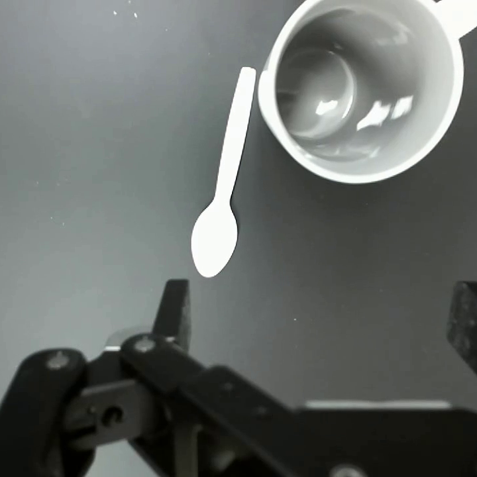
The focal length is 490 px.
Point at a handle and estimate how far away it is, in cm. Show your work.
Pixel: (243, 98)
Edges: (221, 201), (249, 67)
Size in pixels = √((249 - 221)² + (201 - 67)²) = 137 px
True size ≈ 9.2 cm
Distance from the camera = focal length × true size / size in pixels = 490 × 9.2 / 137 = 32.9 cm
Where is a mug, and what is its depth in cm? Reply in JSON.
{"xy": [360, 80], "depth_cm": 32.1}
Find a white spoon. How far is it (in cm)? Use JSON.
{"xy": [216, 230], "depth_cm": 35.3}
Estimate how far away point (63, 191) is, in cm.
34.3
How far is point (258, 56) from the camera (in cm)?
32.5
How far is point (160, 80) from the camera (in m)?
0.33
